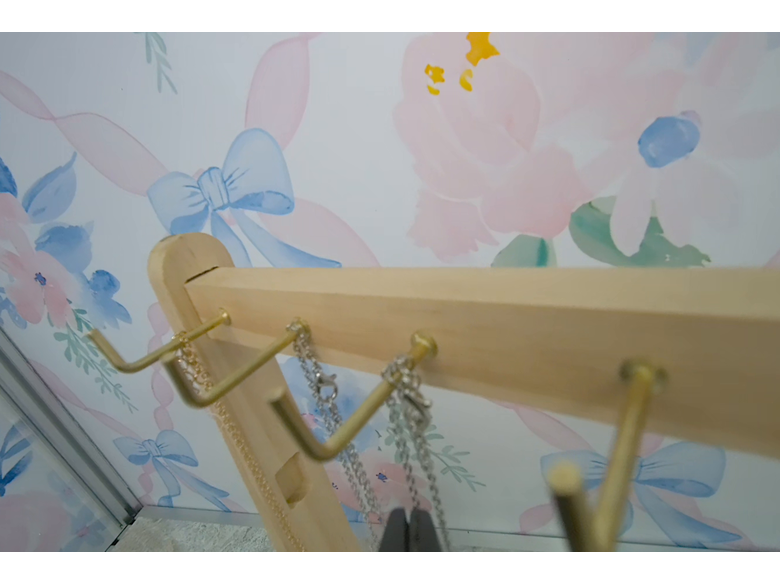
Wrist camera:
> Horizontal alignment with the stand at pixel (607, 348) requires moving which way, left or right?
right
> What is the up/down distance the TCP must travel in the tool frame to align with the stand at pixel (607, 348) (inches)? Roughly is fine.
2 inches up
